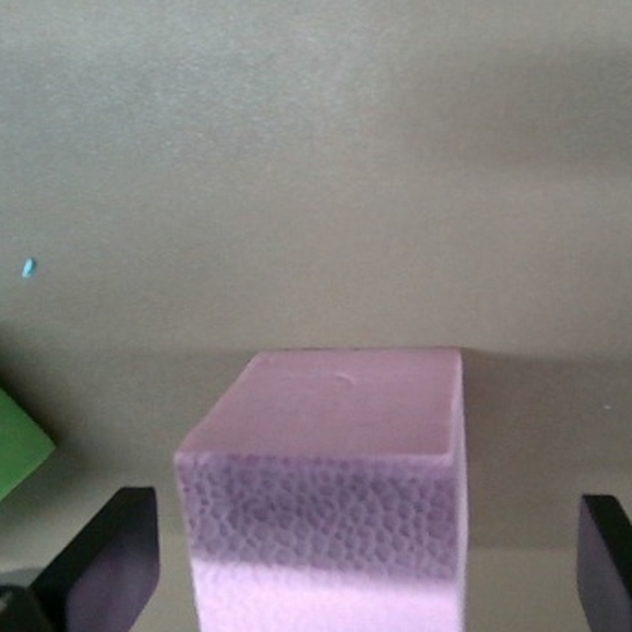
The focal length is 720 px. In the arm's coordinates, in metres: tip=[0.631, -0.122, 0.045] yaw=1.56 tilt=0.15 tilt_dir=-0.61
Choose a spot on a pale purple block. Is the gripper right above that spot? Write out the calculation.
Pale purple block: pixel (324, 472)
Where the gripper would land: (369, 530)
Gap right in the picture ~ -0.007 m
Gap up in the picture ~ 0.021 m
Picture right, in the arm's axes = (cos(yaw), sin(yaw)) = (cos(1.56), sin(1.56)) = (0.011, 1.000)
Picture up, in the arm's axes = (-sin(yaw), cos(yaw)) = (-1.000, 0.011)
Move = gap right * picture right + gap up * picture up = -0.007 * (0.011, 1.000) + 0.021 * (-1.000, 0.011) = (-0.021, -0.007) m
Goal = tip + move = (0.631, -0.122) + (-0.021, -0.007) = (0.610, -0.129) m
Distance to move = sqrt((-0.021)**2 + (-0.007)**2) = 0.022 m
Lined up (within 0.02 m)? 0.022 >= 0.02, so no
